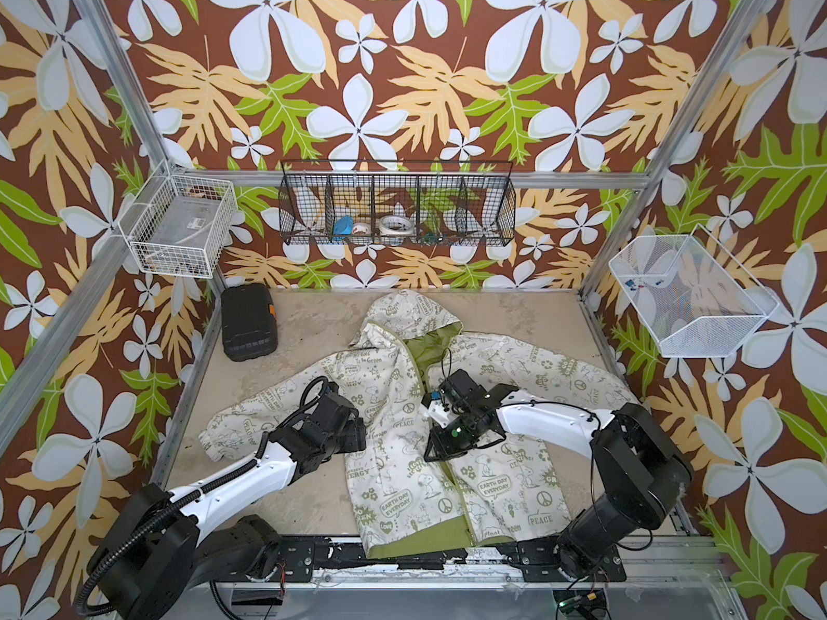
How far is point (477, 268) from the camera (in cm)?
120.7
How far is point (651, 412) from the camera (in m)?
0.97
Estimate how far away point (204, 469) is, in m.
0.88
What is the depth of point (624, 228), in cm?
107.0
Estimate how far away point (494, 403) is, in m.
0.65
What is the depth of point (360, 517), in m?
0.79
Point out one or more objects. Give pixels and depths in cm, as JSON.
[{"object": "white wire basket", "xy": [179, 223], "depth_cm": 87.3}, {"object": "blue object in basket", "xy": [343, 226], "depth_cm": 95.2}, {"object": "white tape roll", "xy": [389, 225], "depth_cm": 100.7}, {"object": "black plastic case", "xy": [248, 311], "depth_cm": 110.6}, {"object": "white mesh basket", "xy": [675, 281], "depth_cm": 89.2}, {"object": "black wire basket", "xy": [403, 203], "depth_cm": 101.2}]
